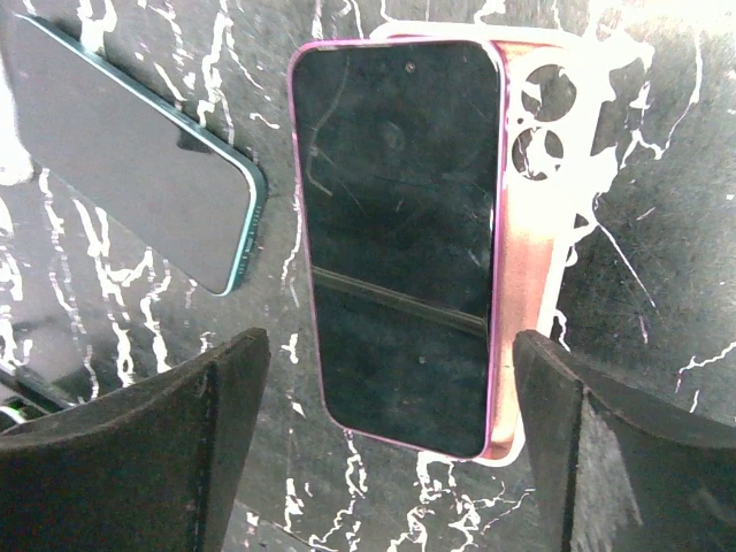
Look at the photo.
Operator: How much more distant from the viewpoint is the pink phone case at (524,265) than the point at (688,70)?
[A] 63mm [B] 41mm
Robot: [B]
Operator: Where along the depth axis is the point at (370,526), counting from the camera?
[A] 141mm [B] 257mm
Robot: [B]
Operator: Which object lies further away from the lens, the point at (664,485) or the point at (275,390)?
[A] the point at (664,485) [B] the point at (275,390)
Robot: [B]
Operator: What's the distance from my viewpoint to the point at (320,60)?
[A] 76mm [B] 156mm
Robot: [B]
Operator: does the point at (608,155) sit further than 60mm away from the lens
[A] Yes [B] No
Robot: [A]
